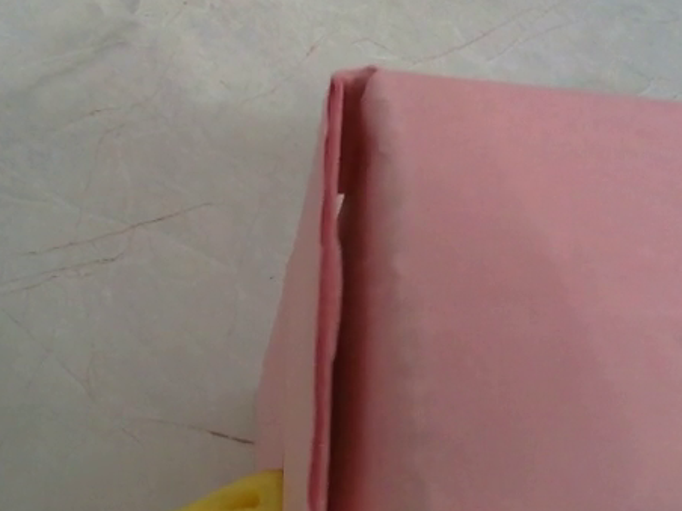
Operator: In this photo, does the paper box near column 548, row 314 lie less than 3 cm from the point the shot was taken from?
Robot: no
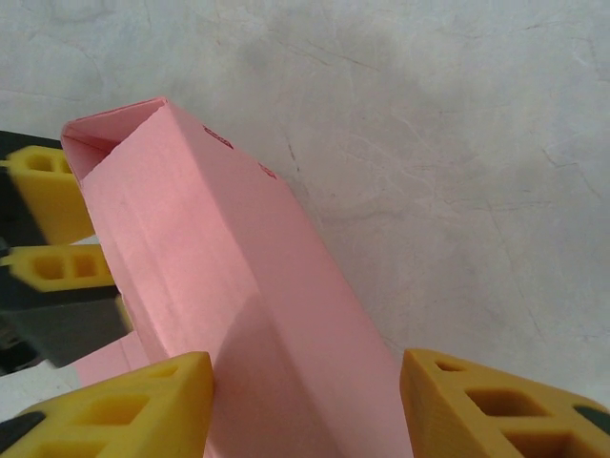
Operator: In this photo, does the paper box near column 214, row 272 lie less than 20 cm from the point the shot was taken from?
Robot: yes
